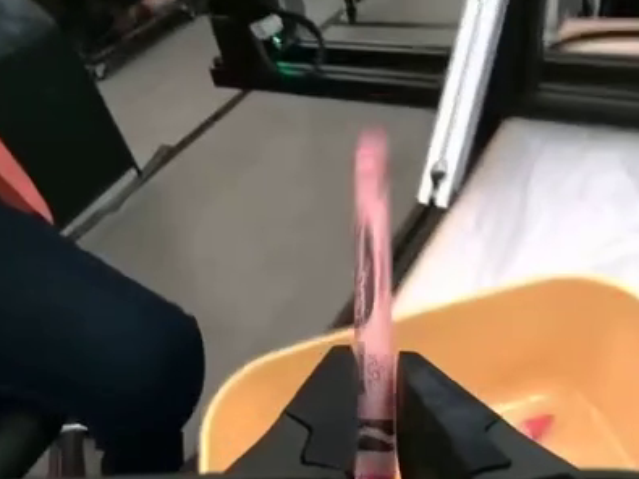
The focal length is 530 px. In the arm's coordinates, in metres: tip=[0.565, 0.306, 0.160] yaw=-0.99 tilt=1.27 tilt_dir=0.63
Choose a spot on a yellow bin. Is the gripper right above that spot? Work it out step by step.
Yellow bin: at (565, 342)
Going straight down, the gripper lands at: (376, 374)
Offset right in the picture ≈ 0.069 m
Offset up in the picture ≈ 0.066 m
Picture right, in the arm's axes = (cos(yaw), sin(yaw)) = (cos(-0.99), sin(-0.99)) = (0.549, -0.836)
Picture up, in the arm's axes = (-sin(yaw), cos(yaw)) = (0.836, 0.549)
Move = offset right × picture right + offset up × picture up = 0.069 × (0.549, -0.836) + 0.066 × (0.836, 0.549) = (0.093, -0.021) m
New position = tip + move = (0.565, 0.306) + (0.093, -0.021) = (0.658, 0.285) m
Distance to move = √(0.093² + (-0.021)²) = 0.095 m
Lined up (within 0.02 m)? 0.095 ≥ 0.02, so no
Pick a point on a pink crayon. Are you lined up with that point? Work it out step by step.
Pink crayon: at (369, 284)
Going straight down, the gripper lands at: (376, 374)
Offset right in the picture ≈ 0.001 m
Offset up in the picture ≈ 0.010 m
Picture right, in the arm's axes = (cos(yaw), sin(yaw)) = (cos(-0.99), sin(-0.99)) = (0.549, -0.836)
Picture up, in the arm's axes = (-sin(yaw), cos(yaw)) = (0.836, 0.549)
Move = offset right × picture right + offset up × picture up = 0.001 × (0.549, -0.836) + 0.010 × (0.836, 0.549) = (0.009, 0.005) m
New position = tip + move = (0.565, 0.306) + (0.009, 0.005) = (0.574, 0.311) m
Distance to move = √(0.009² + 0.005²) = 0.010 m
Lined up (within 0.02 m)? 0.010 < 0.02, so yes
